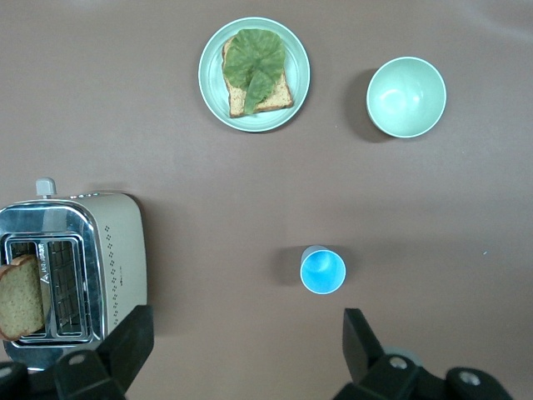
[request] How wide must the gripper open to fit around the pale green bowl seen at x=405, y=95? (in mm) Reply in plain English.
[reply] For the pale green bowl seen at x=405, y=95, the width is 133 mm.
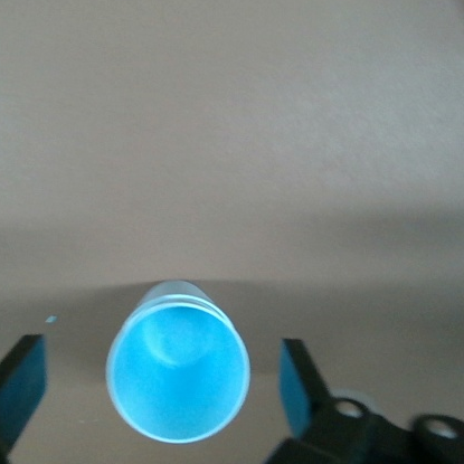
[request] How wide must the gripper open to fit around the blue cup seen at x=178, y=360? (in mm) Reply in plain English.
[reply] For the blue cup seen at x=178, y=360, the width is 78 mm.
